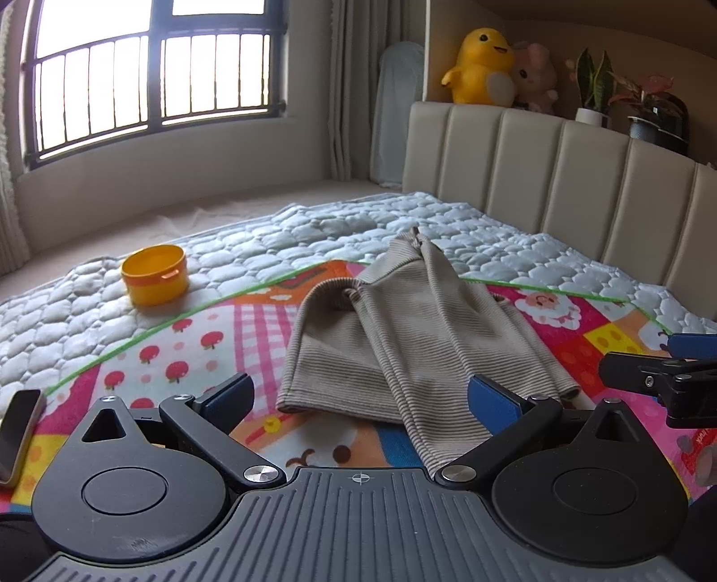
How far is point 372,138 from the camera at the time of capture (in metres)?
1.777

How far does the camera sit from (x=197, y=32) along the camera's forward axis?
3.557ft

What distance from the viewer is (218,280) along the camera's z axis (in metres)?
0.549

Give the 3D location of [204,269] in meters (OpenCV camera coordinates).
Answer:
(-0.290, -0.049, 0.582)

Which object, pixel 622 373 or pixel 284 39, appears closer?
pixel 622 373

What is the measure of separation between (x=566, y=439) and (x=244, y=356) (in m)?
0.343

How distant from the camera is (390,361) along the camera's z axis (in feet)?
1.116

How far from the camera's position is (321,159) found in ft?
5.780

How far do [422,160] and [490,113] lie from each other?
0.976 feet

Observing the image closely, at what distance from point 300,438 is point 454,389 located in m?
0.159

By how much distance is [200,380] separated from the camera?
336 mm

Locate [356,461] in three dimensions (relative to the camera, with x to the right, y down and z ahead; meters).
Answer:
(-0.003, 0.140, 0.260)

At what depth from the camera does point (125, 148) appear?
1.115 meters

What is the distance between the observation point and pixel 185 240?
0.714 metres

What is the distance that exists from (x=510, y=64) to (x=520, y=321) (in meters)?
1.054

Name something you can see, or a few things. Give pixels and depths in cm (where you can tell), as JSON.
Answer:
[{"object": "striped garment", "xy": [403, 340], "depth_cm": 38.4}, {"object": "padded headboard", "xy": [560, 179], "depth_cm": 70.7}, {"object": "pink plush toy", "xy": [536, 76], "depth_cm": 98.0}, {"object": "phone", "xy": [18, 430]}, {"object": "yellow plush duck", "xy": [482, 65], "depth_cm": 91.8}, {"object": "bright patchwork play mat", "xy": [197, 340], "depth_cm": 38.2}]

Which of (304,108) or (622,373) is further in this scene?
(304,108)

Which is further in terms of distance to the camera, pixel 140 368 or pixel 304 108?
pixel 304 108
